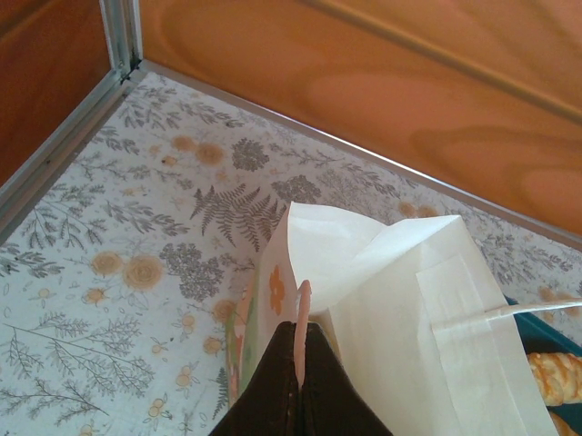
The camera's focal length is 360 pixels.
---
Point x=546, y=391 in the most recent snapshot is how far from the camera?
about 41.7 cm
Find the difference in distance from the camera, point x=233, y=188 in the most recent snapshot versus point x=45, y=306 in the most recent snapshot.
about 13.3 cm
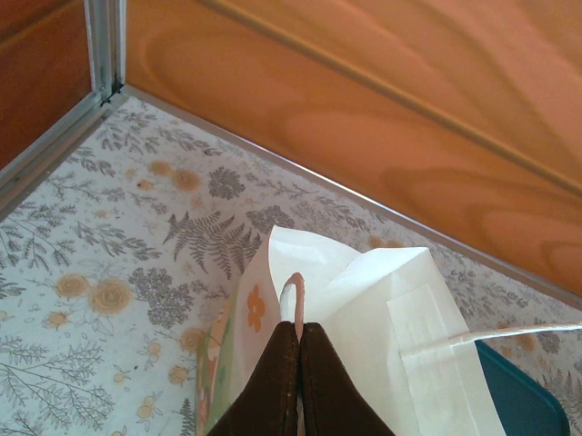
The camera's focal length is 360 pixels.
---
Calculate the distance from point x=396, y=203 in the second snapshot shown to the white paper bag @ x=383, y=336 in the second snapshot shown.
about 46.0 cm
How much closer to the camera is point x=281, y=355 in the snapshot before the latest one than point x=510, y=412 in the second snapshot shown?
42.0 cm
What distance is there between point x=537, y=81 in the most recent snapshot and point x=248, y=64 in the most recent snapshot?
about 39.7 cm
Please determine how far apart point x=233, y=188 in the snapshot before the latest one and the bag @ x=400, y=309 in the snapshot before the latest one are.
about 31.1 cm
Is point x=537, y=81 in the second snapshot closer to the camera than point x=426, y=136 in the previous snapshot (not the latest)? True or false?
true
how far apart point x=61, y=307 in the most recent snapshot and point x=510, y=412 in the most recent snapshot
about 59.1 cm
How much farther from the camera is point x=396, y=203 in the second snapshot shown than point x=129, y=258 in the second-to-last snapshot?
25.3 cm
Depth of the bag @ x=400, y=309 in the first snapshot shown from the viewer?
about 24.8 cm
